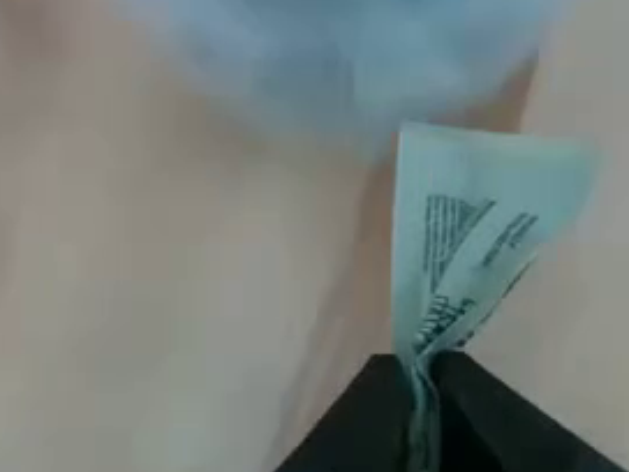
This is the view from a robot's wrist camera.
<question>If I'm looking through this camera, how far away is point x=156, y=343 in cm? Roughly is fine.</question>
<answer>15</answer>
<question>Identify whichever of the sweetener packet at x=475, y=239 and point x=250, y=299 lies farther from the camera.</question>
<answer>point x=250, y=299</answer>
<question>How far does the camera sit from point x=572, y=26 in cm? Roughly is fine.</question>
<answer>16</answer>
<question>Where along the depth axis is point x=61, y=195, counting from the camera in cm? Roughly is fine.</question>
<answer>16</answer>
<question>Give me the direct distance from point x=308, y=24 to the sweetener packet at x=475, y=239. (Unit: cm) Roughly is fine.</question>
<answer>8</answer>
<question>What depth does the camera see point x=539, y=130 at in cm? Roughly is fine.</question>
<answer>15</answer>
